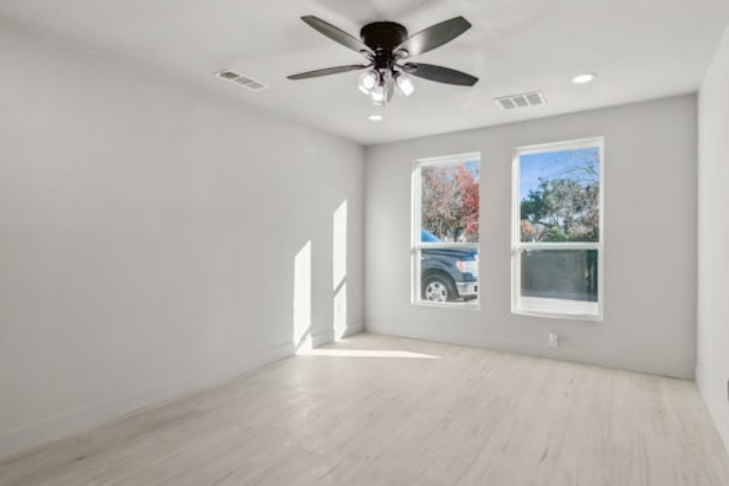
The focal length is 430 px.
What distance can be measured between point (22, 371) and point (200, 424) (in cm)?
111

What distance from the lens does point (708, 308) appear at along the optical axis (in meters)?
3.10

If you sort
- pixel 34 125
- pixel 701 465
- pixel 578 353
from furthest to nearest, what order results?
pixel 578 353 → pixel 34 125 → pixel 701 465

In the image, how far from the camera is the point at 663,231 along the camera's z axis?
152 inches

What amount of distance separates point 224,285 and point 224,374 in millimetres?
802

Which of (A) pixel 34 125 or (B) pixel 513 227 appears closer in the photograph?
(A) pixel 34 125

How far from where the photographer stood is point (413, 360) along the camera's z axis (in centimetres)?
450

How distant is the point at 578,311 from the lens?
4.37 m

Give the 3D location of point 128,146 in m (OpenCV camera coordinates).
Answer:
(-1.74, -0.72, 3.23)

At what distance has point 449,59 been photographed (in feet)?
9.90

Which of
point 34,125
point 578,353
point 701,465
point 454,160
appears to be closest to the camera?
point 701,465

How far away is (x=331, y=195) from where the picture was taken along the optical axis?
17.3 feet

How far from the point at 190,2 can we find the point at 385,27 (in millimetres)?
1091

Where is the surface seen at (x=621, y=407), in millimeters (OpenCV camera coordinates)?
(1957, 1250, 3170)

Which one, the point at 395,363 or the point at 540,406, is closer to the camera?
the point at 540,406

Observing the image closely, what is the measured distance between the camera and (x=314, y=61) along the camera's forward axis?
3099mm

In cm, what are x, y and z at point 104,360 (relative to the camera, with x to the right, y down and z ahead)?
(-182, 83, 310)

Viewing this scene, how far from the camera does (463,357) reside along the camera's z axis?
4559 mm

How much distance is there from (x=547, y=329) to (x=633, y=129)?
2.17 m

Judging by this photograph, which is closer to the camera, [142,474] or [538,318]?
[142,474]

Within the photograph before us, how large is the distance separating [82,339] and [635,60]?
4.36 m

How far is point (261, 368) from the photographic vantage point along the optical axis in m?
4.24

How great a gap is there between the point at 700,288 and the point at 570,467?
7.24ft
